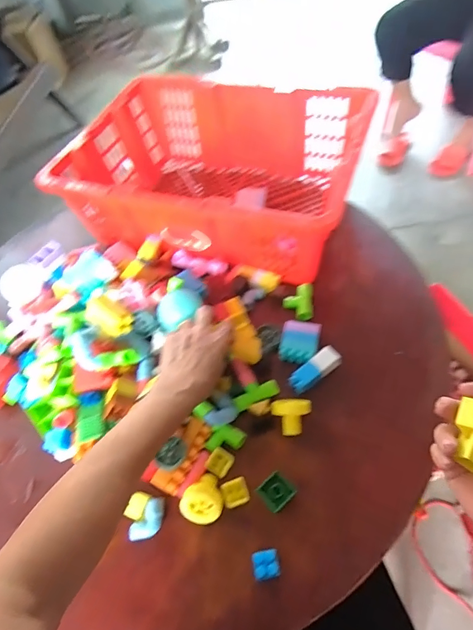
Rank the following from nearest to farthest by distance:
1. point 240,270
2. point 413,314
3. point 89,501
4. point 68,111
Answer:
point 89,501, point 413,314, point 240,270, point 68,111

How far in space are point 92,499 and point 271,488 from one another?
193 mm

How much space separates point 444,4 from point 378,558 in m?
1.855

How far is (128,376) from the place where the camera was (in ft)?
1.786

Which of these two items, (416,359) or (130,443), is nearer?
(130,443)

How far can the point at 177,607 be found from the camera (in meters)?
0.411

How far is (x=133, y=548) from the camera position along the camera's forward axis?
17.11 inches

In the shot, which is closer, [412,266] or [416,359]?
[416,359]

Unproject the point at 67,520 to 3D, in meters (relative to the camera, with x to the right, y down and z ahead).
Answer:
(-0.139, 0.169, 0.327)

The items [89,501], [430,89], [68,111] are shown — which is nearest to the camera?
[89,501]

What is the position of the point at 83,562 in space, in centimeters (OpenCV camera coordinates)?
(-12.6, 20.4, 32.7)

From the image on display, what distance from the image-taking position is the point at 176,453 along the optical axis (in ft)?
1.517

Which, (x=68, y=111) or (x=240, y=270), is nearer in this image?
(x=240, y=270)

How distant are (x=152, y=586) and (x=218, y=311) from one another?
34.0 cm

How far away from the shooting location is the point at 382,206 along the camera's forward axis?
4.829 feet

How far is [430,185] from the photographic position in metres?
1.598

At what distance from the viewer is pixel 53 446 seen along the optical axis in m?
0.495

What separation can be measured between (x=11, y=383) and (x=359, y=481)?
48.1 cm

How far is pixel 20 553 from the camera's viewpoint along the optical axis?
0.998 feet

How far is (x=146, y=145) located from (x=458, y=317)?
84.2 cm

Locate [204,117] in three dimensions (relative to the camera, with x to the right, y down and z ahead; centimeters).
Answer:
(-6.6, -41.1, 82.8)

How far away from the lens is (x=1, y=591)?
280mm

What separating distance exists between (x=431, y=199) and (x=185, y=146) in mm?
1105
